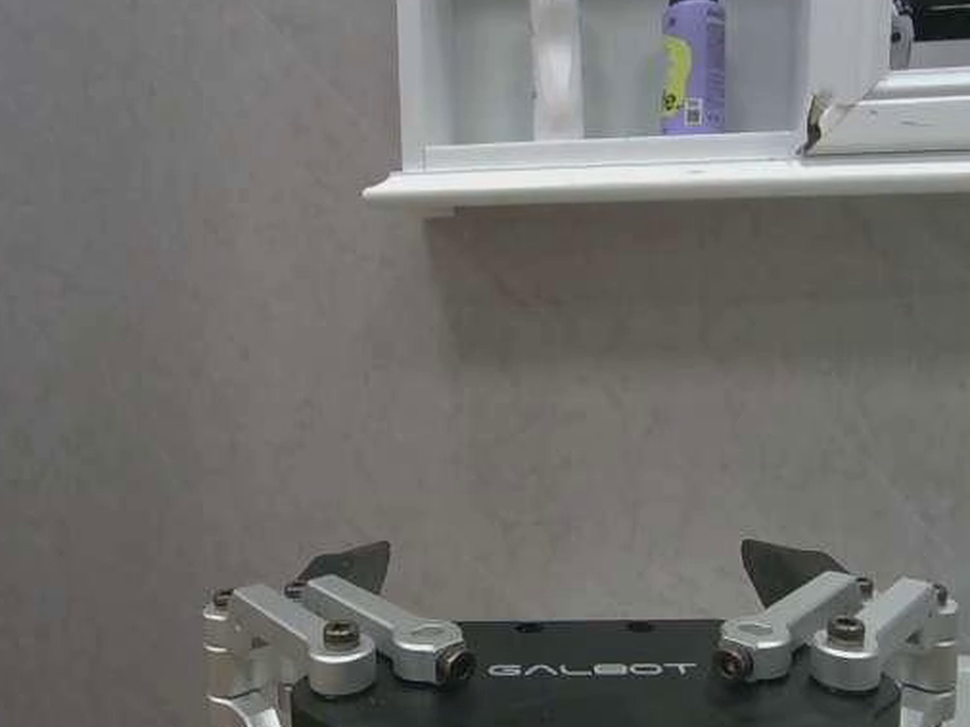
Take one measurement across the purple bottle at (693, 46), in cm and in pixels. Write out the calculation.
Actual size ≈ 4.0 cm
Opposite edges: (665, 46), (725, 47)
Size in the image = √((725 - 665)² + (47 - 46)²) = 60 px
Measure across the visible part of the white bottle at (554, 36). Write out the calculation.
Actual size ≈ 3.4 cm
Opposite edges: (531, 37), (579, 35)
Size in the image = √((579 - 531)² + (37 - 35)²) = 48 px
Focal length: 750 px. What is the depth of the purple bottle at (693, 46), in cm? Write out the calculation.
Distance from the camera = focal length · actual size / size in the image = 750 · 4.0 / 60 = 50.0 cm
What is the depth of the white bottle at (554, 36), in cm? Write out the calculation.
Distance from the camera = focal length · actual size / size in the image = 750 · 3.4 / 48 = 53.1 cm
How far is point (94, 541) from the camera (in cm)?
72.7
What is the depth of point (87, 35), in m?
0.656
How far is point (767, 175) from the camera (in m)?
0.463
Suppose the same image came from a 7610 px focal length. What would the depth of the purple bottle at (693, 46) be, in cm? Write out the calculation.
Distance from the camera = focal length · actual size / size in the image = 7610 · 4.0 / 60 = 507.3 cm
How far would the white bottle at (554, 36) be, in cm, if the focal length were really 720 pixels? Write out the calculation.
Distance from the camera = focal length · actual size / size in the image = 720 · 3.4 / 48 = 51.0 cm
